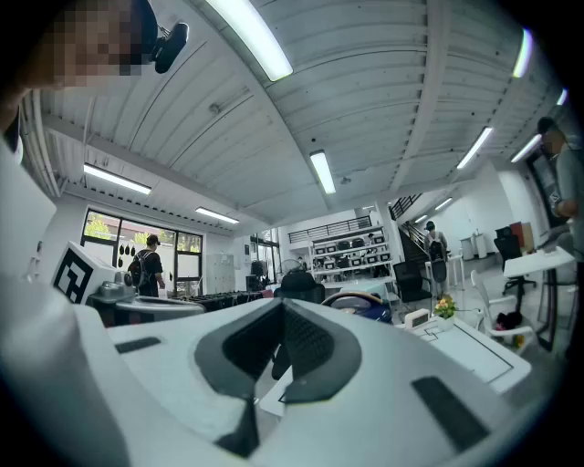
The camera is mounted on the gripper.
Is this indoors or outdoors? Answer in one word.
Indoors
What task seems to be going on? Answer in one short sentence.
No clear handling task is visible, just people standing around a large workspace.
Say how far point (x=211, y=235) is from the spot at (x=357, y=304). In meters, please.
4.8
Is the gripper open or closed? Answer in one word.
Open
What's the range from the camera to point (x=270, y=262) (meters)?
5.6
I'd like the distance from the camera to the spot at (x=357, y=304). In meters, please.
0.4
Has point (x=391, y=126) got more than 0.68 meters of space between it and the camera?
yep
